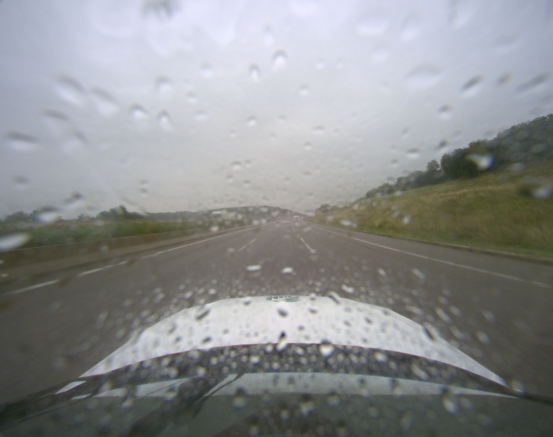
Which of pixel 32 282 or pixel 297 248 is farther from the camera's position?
pixel 297 248

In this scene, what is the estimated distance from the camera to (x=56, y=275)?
6.01 metres

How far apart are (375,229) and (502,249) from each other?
1632cm

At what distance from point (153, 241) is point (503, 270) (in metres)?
14.2

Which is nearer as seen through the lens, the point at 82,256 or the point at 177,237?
the point at 82,256

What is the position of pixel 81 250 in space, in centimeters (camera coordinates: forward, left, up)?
(731, 702, -117)

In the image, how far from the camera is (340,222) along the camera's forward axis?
44.6 metres

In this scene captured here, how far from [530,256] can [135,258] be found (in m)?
14.7

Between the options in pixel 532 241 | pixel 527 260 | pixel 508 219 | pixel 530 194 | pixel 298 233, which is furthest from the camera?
pixel 298 233

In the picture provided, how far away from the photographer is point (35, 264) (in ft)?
19.6

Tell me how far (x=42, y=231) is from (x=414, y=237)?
1907 centimetres

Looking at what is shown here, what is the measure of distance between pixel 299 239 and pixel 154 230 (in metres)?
9.26

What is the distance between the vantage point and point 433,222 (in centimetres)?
1697

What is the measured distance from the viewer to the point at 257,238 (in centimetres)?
1647

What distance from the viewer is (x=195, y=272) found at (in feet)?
19.5

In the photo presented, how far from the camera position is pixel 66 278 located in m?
5.67

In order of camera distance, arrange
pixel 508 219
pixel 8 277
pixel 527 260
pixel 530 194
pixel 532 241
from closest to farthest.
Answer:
1. pixel 8 277
2. pixel 527 260
3. pixel 532 241
4. pixel 508 219
5. pixel 530 194

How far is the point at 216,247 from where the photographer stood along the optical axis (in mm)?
11328

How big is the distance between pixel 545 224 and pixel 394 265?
32.6 ft

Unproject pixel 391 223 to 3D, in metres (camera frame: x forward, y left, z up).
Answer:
(23.11, -12.42, -0.72)

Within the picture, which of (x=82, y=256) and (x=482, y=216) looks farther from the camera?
(x=482, y=216)

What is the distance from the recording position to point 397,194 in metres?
44.5

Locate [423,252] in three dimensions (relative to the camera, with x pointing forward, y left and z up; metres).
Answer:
(8.79, -6.09, -1.48)
